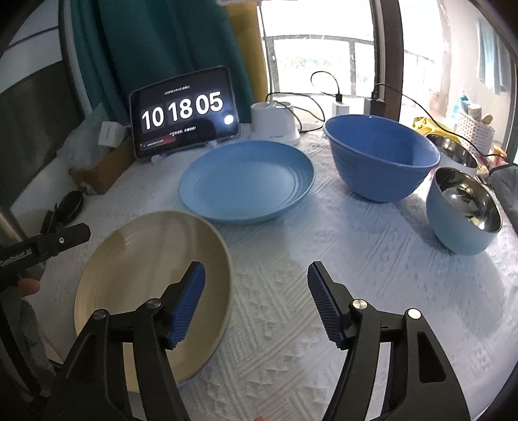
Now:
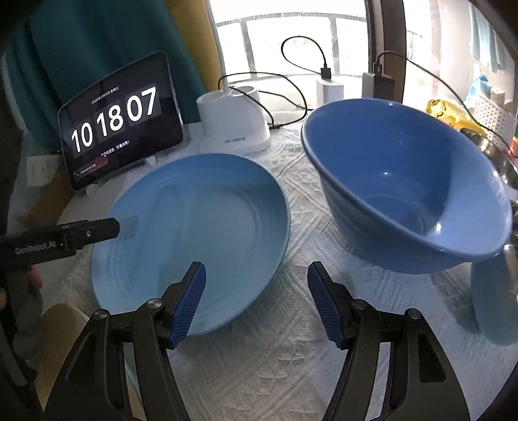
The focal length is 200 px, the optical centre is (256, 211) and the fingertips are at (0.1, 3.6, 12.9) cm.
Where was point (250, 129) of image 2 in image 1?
[286, 131]
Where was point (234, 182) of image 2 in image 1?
[280, 157]
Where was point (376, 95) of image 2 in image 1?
[372, 113]
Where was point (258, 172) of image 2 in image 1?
[296, 153]
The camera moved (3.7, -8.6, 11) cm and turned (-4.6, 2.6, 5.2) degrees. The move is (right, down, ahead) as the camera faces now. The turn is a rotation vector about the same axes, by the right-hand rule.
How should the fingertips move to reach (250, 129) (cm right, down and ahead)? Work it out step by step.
Same point in image 1: (286, 131)
Lens distortion: too large to triangulate
Depth by eye ≈ 26.4 cm
Right of the camera ≈ -0.8 cm
Down from the camera ≈ -11.5 cm
Offset = (right, down, depth) − fingertips = (-0.8, -11.5, 26.4) − (0.1, 3.6, 12.9) = (-0.9, -15.1, 13.5) cm
Between the fingers? no
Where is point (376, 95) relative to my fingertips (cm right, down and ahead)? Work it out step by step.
Same point in image 1: (372, 113)
Lens distortion: too large to triangulate
Depth by eye ≈ 20.3 cm
Right of the camera ≈ 16.6 cm
Down from the camera ≈ -15.9 cm
Offset = (right, down, depth) − fingertips = (16.6, -15.9, 20.3) − (0.1, 3.6, 12.9) = (16.5, -19.5, 7.4) cm
Between the fingers? no
